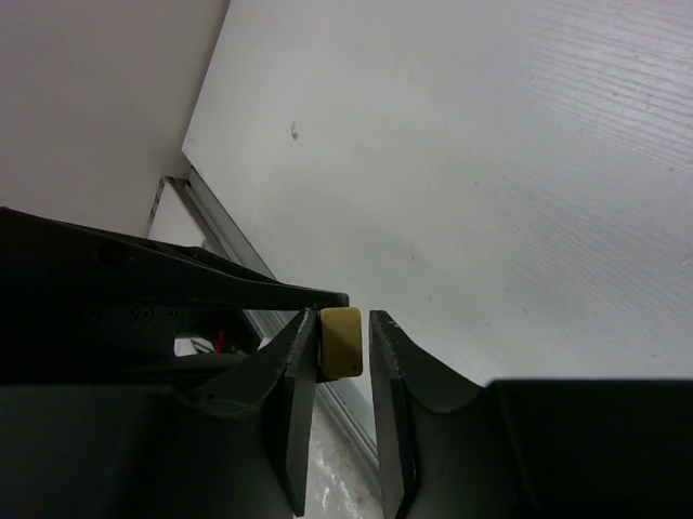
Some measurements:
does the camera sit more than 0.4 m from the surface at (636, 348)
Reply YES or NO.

NO

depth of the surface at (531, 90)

27.5 cm

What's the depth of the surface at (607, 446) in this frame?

3.1 cm

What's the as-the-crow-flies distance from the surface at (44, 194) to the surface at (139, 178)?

13.5 cm

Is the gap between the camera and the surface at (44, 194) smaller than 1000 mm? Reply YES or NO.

YES

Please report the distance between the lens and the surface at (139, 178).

70.5 cm

